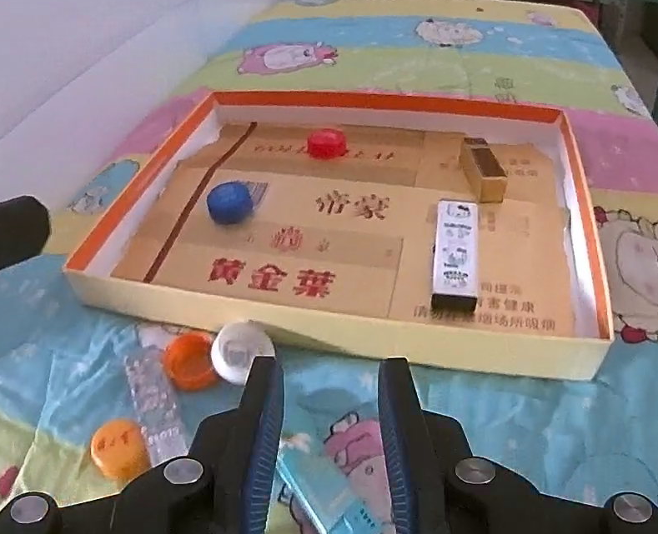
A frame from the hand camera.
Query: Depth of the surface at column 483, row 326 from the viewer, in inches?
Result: 10.5 inches
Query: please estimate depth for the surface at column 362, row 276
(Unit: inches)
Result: 11.7 inches
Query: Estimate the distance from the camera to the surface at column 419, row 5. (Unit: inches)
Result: 27.1 inches
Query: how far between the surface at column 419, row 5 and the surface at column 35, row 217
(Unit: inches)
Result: 27.6 inches
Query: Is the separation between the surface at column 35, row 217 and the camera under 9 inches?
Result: Yes
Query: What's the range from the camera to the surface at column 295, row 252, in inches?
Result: 12.4 inches
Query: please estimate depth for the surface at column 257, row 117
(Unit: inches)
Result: 17.2 inches
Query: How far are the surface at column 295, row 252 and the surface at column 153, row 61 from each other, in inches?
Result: 13.0 inches
